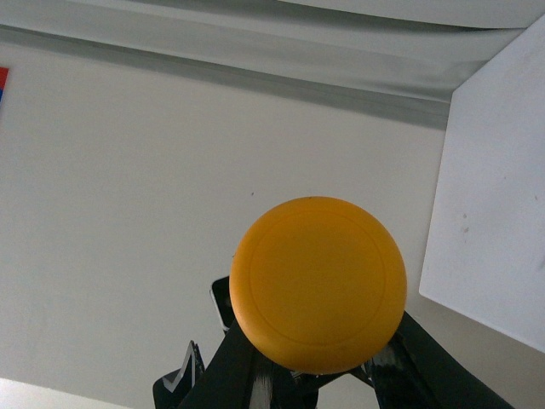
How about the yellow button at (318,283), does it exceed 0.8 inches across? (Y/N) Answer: Y
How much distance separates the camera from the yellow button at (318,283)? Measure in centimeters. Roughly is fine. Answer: 7
